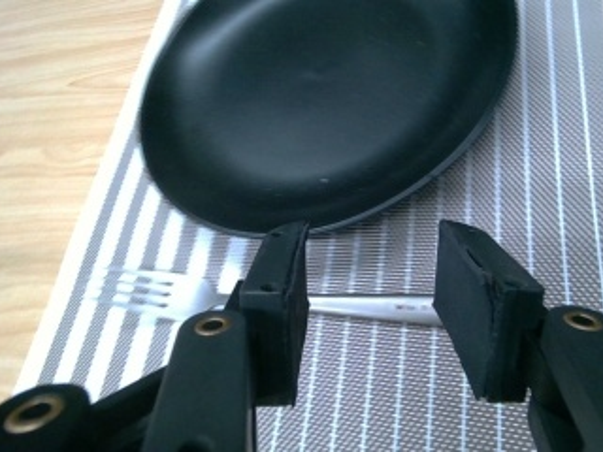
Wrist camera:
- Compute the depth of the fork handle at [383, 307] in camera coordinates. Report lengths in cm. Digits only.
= 18
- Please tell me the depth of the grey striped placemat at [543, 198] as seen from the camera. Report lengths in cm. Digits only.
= 17
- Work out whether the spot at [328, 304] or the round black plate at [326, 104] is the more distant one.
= round black plate at [326, 104]
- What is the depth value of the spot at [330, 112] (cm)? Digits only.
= 22
